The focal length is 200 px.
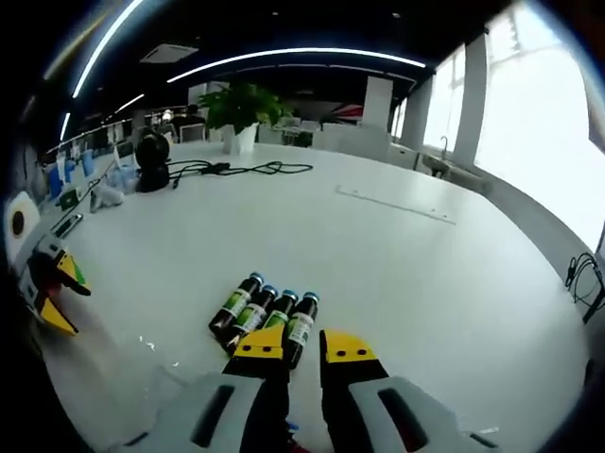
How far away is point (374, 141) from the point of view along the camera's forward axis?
118.2cm

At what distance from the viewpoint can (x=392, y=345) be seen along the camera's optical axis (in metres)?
0.14

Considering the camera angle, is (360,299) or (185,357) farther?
(360,299)

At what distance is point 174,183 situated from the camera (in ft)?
1.27

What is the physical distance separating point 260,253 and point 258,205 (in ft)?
0.45

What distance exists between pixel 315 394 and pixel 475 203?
2.810 feet

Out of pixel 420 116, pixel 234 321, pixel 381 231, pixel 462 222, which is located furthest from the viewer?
pixel 420 116

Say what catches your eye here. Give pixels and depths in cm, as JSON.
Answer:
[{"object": "white table", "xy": [397, 264], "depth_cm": 23.5}, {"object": "potted plant", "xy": [241, 109], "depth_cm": 60.3}]

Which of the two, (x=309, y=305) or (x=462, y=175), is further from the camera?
(x=462, y=175)

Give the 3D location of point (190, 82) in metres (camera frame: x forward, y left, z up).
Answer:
(3.798, 3.550, 4.414)

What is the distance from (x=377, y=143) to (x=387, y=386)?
4.481 feet

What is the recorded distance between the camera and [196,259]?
0.20 m

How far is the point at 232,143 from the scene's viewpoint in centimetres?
72.4

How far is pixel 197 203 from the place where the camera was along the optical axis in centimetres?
32.8

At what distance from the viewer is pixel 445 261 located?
0.25 metres

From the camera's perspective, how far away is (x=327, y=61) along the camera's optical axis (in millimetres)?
3571

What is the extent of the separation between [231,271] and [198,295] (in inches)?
1.83

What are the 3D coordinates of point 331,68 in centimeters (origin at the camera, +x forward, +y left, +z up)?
(388.1, -52.0, 427.1)
